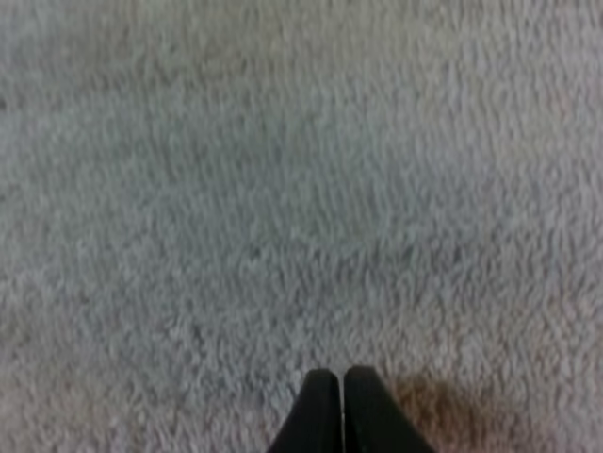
the spot at (x=135, y=166) depth (from camera): 13.4 cm.
camera-to-spot at (x=365, y=355) distance: 12.8 cm.
measured distance the spot at (x=171, y=62) to the spot at (x=66, y=213): 4.3 cm.
camera depth of the spot at (x=395, y=213): 12.8 cm.
spatial distance the spot at (x=395, y=213) to the spot at (x=3, y=99): 9.7 cm.
